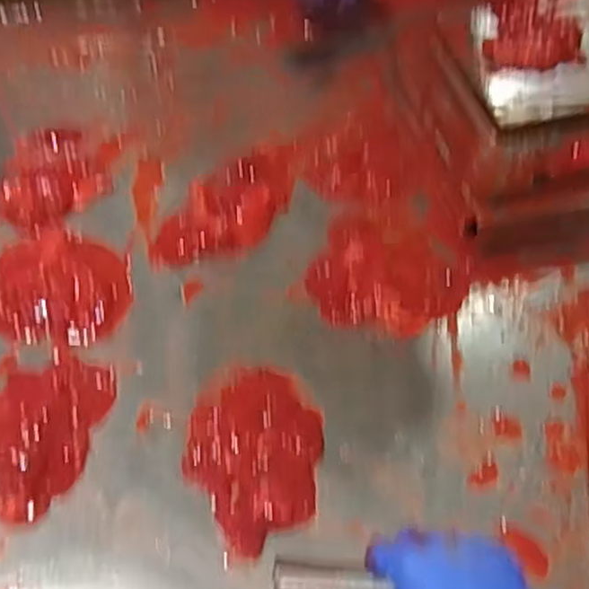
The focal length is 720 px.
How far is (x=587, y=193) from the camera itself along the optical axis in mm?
788

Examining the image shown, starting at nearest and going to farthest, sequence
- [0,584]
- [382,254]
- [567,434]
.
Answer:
1. [0,584]
2. [567,434]
3. [382,254]

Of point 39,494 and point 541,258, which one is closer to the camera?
point 39,494

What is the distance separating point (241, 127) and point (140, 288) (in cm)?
25.5

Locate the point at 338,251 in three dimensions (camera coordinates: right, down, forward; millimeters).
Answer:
(47, -46, 776)

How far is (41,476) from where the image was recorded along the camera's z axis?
62.2 centimetres

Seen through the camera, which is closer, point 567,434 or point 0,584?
point 0,584

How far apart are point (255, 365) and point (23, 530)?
0.246 metres

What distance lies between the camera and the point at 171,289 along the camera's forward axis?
29.47 inches

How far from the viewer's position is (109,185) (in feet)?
2.698

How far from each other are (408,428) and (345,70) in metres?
0.511

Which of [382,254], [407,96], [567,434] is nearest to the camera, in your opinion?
[567,434]

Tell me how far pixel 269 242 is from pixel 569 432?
361mm

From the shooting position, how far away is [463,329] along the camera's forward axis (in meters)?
0.742

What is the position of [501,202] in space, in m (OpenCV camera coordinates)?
(0.227, -0.101, 0.783)

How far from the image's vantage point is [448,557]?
0.427 meters

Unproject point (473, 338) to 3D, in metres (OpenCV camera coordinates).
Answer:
(0.185, 0.046, 0.735)

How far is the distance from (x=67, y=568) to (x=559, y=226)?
1.975 feet

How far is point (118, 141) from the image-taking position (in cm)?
85.4

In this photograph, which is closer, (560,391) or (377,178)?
(560,391)

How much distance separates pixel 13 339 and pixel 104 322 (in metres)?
0.088

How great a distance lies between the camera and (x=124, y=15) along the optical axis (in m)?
0.979

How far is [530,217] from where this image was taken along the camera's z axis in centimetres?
79.3
